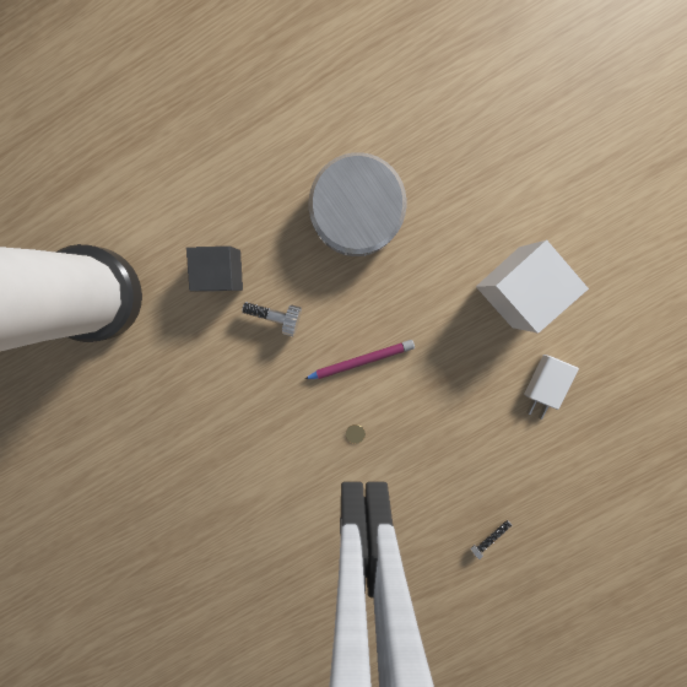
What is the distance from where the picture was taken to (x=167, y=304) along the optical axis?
1.309 ft

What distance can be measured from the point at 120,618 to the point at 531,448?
468 mm

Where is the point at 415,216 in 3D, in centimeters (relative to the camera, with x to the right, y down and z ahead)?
(6.7, -11.9, 38.8)

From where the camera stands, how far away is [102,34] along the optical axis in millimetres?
370

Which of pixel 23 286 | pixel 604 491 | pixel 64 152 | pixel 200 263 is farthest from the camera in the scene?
pixel 604 491

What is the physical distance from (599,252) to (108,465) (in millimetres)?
526

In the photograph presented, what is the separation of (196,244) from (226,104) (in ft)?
0.42

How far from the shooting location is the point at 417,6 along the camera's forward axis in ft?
1.20

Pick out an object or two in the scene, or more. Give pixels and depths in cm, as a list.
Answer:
- plug (550, 384): 39.1 cm
- bolt (276, 315): 38.0 cm
- cube (214, 269): 35.7 cm
- coin (355, 433): 41.2 cm
- can (357, 204): 35.3 cm
- block (531, 286): 34.1 cm

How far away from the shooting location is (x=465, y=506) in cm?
42.3

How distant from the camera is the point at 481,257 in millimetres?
392

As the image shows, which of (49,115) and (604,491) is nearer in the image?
(49,115)

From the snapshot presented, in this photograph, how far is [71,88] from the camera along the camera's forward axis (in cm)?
37.5

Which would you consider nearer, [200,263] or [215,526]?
[200,263]

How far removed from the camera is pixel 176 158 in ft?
1.25

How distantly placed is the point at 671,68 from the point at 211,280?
0.45 meters

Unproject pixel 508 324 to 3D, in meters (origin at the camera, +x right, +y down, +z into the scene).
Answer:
(0.160, -0.018, 0.400)

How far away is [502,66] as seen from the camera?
0.37 m
